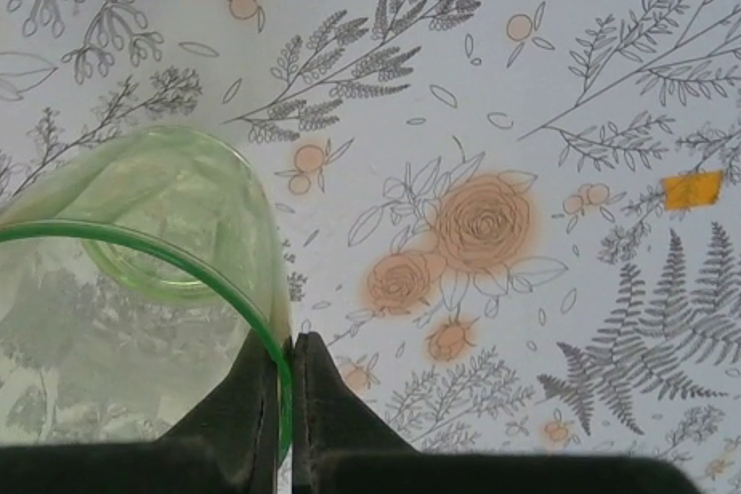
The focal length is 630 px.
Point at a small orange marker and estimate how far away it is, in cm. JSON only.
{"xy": [688, 191], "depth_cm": 25.9}
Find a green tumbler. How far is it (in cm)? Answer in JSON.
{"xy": [100, 303], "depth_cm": 17.9}
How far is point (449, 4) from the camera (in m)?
0.223
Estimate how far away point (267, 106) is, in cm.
23.5
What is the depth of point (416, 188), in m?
0.252
